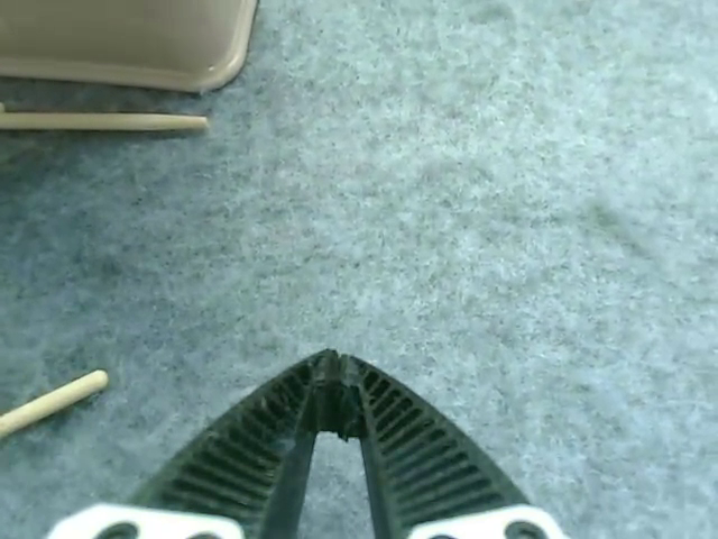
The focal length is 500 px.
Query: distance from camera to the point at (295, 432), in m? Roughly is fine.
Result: About 0.10 metres from the camera.
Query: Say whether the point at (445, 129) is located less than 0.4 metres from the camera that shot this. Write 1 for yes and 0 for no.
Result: 1
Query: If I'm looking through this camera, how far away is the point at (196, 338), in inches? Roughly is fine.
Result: About 6 inches from the camera.
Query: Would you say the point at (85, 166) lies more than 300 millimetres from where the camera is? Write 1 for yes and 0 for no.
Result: 0
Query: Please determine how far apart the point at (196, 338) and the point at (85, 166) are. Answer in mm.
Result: It's about 75 millimetres.
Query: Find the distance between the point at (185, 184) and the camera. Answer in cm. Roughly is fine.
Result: It's about 17 centimetres away.
